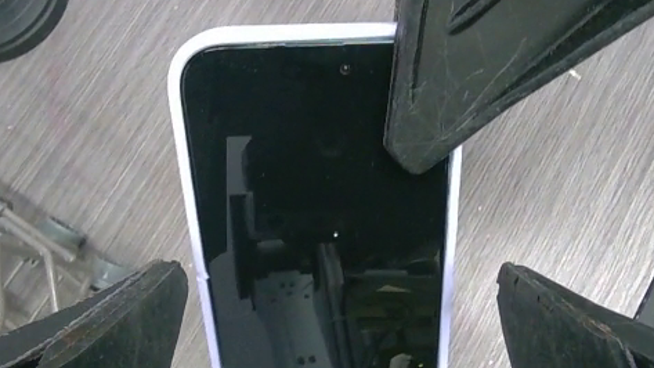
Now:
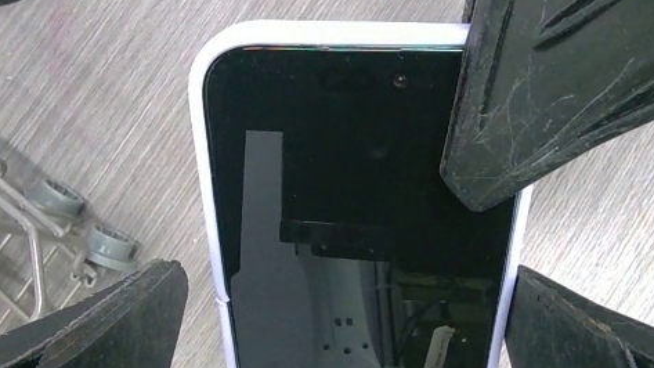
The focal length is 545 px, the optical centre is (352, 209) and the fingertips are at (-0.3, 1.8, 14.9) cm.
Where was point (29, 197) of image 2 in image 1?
[37, 229]
